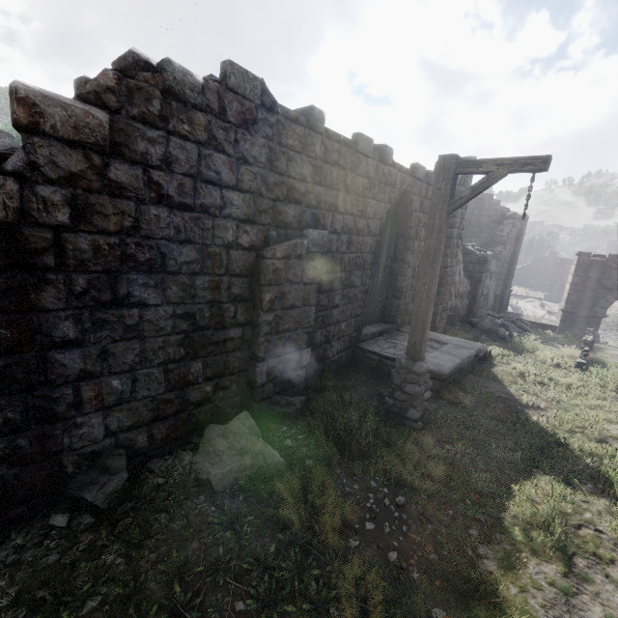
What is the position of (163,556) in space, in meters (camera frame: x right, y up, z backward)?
(-1.47, -2.51, -3.13)

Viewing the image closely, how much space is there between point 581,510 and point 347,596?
3419mm

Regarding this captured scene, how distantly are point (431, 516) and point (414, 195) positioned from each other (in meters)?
7.78

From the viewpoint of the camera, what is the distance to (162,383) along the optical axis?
14.0 feet

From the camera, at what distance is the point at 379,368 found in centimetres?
801

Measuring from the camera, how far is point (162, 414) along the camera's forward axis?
4.36m

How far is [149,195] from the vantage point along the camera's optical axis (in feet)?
11.9

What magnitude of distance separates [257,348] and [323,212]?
2.88 meters

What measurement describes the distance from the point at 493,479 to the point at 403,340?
4.82 m

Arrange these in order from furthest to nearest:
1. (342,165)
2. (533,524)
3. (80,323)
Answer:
(342,165) > (533,524) > (80,323)

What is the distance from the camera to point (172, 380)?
4355 mm

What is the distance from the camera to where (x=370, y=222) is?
7418mm

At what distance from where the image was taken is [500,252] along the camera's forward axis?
20.4 m

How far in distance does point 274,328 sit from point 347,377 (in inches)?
124

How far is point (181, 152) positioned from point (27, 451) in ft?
12.2

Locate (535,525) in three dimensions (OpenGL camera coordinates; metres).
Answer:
(2.75, -2.63, -3.75)

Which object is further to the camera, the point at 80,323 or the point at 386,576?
the point at 80,323

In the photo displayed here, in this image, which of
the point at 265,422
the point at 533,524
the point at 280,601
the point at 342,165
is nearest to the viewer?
the point at 280,601

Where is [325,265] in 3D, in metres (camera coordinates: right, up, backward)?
(0.35, 0.91, -6.42)

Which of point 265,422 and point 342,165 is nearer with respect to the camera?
point 265,422

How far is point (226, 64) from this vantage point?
13.3ft

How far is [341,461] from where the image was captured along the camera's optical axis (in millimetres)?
4570
